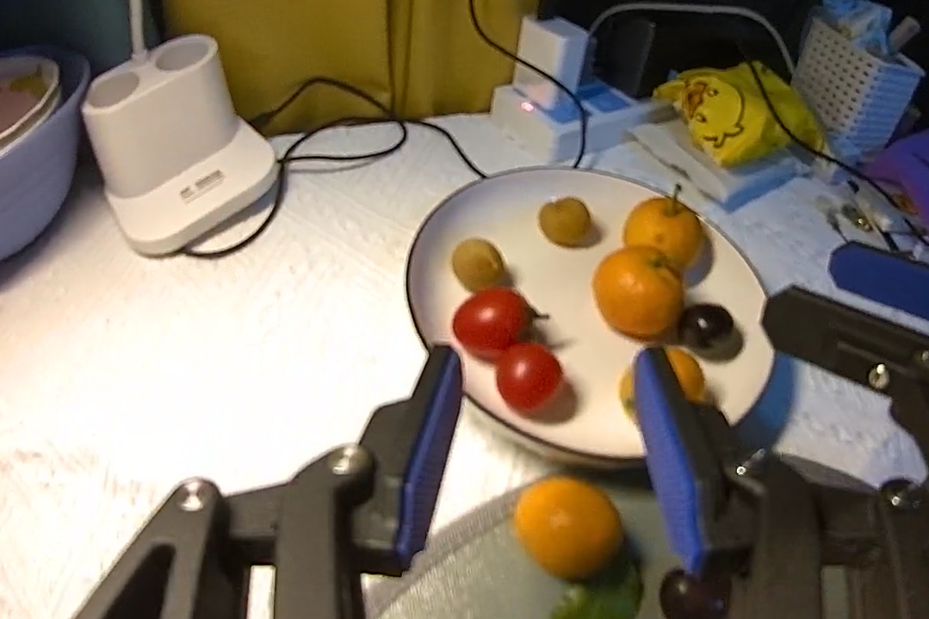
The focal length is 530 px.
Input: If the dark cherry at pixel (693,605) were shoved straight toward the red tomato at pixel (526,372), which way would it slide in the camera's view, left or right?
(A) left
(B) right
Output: A
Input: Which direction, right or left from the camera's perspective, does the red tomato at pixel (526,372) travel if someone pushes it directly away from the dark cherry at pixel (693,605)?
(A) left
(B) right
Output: A
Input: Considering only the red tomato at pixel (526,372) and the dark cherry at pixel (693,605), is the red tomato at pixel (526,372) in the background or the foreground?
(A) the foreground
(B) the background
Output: B
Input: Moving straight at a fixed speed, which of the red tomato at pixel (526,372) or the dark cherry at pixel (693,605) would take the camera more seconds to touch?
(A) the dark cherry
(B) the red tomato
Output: B
